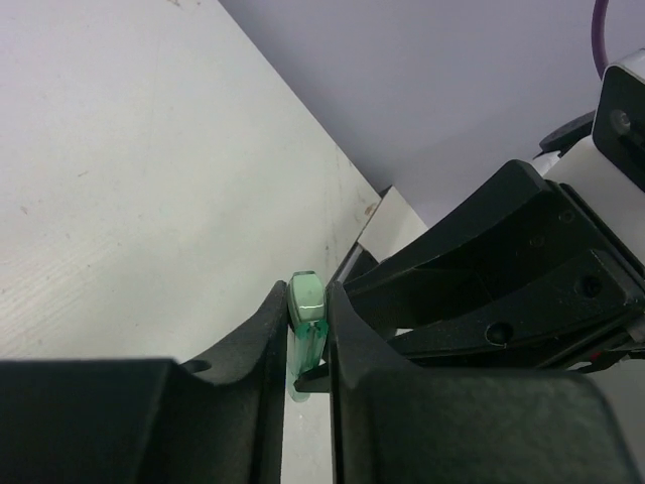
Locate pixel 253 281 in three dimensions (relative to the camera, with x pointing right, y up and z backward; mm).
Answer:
(-87, -42, -451)

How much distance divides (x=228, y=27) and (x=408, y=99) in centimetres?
31.3

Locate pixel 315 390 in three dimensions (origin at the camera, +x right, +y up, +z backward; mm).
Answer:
(-5, -59, -159)

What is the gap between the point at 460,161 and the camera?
66.9 cm

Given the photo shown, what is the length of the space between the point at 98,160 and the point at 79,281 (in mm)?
130

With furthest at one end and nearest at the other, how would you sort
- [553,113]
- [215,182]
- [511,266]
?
[553,113]
[215,182]
[511,266]

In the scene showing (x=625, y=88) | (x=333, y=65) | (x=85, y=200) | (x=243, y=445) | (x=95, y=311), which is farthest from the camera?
(x=333, y=65)

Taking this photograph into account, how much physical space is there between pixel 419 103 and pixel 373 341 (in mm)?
622

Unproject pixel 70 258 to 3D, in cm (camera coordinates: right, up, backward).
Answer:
(-22.2, -1.2, -33.4)

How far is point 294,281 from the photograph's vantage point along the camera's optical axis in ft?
0.44

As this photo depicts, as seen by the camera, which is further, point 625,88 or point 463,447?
point 625,88

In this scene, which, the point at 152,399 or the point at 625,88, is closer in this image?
the point at 152,399

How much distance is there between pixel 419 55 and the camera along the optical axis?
1.974 ft

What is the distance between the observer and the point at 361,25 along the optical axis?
24.02 inches

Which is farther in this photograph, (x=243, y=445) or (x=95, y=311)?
(x=95, y=311)

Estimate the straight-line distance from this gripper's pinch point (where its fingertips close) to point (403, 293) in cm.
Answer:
5.2

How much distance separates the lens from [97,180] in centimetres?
37.9

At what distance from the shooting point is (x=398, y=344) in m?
0.15

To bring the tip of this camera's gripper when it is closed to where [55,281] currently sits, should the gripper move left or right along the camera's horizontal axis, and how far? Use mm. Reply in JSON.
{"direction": "left", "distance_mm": 216}

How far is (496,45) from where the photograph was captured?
55.6 centimetres

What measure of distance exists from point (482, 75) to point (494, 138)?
10.1 cm

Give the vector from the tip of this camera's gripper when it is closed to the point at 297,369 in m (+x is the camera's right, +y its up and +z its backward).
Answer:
(-0.004, -0.024, -0.006)

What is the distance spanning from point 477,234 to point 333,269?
1.295ft

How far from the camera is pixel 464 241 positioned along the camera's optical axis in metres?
0.16

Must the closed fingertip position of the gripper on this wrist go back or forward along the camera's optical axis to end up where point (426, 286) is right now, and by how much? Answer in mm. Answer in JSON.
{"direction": "forward", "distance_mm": 32}

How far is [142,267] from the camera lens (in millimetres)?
373

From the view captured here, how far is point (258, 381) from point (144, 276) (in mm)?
342
